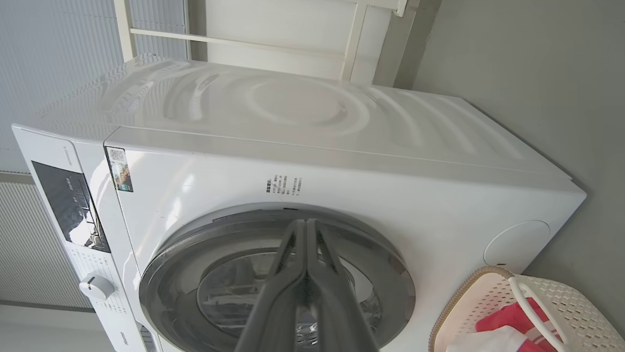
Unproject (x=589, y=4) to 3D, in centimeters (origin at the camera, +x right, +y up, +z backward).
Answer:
(45.6, 28.2, -50.9)

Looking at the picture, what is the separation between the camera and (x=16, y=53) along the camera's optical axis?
3.545 ft

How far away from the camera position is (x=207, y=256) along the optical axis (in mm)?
423

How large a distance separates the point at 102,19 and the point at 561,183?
4.645 ft

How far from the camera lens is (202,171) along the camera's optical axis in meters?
0.379

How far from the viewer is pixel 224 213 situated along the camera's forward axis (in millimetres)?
404

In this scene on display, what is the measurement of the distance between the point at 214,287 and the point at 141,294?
0.119 m

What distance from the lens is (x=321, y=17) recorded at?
118.7 centimetres

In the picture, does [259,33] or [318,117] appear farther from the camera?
[259,33]

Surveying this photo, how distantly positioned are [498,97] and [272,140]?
1.848ft

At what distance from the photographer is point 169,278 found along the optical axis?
16.78 inches

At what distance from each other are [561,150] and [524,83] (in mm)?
175

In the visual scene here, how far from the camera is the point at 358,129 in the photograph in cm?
51.1

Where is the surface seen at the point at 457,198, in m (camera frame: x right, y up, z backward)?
(0.204, -0.031, -0.426)

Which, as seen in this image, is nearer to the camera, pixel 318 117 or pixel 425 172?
pixel 425 172

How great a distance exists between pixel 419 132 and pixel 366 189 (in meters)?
0.191

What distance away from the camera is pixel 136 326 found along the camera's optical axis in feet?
1.752

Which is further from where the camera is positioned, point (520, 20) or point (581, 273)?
point (520, 20)

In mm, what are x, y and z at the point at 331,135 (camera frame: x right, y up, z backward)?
(28, 63, -470)

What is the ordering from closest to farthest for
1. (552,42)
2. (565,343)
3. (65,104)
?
(565,343)
(65,104)
(552,42)

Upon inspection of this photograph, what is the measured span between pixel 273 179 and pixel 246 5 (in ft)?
3.325

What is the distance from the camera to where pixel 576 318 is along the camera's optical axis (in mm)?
364

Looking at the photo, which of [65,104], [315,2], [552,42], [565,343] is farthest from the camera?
[315,2]
